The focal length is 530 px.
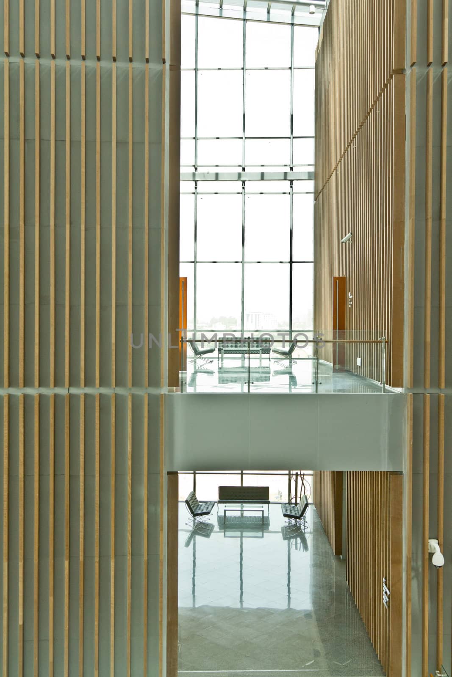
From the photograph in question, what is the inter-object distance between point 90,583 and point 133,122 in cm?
667

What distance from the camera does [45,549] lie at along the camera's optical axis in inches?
299

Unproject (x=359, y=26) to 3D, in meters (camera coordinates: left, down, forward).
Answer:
(-2.59, -6.04, 10.24)

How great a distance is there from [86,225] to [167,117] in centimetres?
198

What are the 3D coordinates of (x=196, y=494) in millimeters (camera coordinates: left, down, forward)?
(962, 5064, 17203)

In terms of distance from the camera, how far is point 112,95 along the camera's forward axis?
7641 millimetres

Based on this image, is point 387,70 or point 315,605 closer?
point 387,70

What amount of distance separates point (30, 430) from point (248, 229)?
10.9 m

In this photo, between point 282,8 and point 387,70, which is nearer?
point 387,70

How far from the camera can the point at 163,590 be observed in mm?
7590

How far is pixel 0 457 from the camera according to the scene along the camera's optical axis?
7609mm

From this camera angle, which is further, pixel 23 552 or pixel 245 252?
pixel 245 252

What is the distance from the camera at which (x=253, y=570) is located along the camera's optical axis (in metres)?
11.5

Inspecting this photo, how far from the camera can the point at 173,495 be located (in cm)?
793

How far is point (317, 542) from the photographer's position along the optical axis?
42.8 ft

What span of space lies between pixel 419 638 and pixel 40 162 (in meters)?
8.65

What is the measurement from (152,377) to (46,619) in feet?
12.2

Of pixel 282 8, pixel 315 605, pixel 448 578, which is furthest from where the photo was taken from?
pixel 282 8

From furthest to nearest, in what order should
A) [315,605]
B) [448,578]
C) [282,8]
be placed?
[282,8], [315,605], [448,578]

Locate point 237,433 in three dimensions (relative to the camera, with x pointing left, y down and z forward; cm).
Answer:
(-16, 138, 772)

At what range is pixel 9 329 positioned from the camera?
7688 mm

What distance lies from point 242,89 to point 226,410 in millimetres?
12601

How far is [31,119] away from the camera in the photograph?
25.1ft
